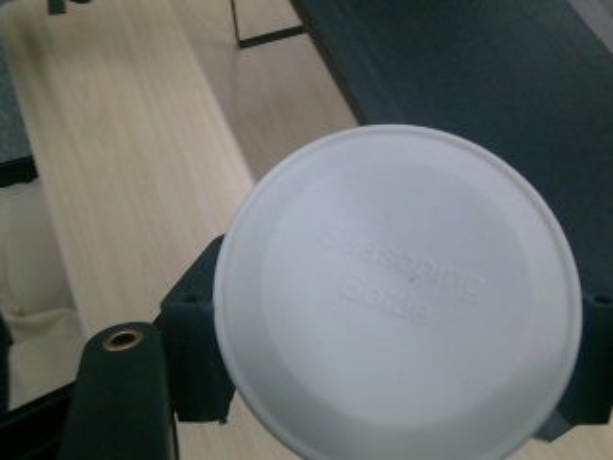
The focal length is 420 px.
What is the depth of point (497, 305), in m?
0.077
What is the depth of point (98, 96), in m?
0.527
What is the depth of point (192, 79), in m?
0.556
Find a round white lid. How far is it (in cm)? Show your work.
Pixel: (399, 299)
Edges: (215, 292), (579, 292)
Size in the image = 579 - 215 = 364 px
True size: about 6.7 cm
Distance = focal length * true size / size in the image = 420 * 6.7 / 364 = 7.7 cm
